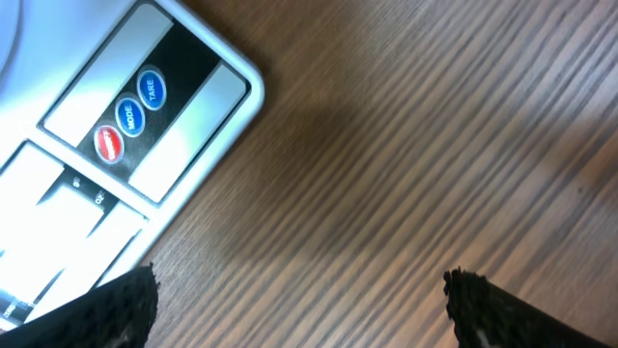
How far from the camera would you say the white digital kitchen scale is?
Approx. 127 mm
